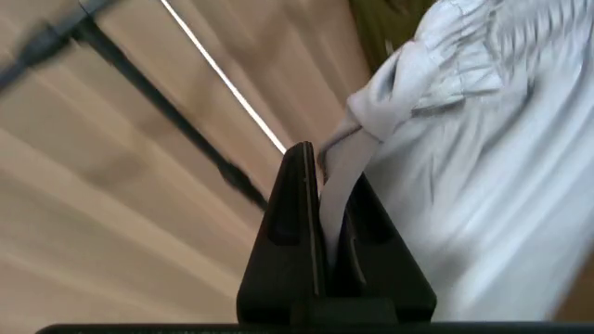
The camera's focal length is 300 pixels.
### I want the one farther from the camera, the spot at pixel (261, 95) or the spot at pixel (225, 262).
spot at pixel (225, 262)

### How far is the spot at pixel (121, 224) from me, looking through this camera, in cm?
67.8

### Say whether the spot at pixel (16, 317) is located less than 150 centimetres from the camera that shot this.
Yes.

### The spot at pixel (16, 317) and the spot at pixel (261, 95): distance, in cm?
77.4

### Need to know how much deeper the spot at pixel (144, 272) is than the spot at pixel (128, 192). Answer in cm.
12.3

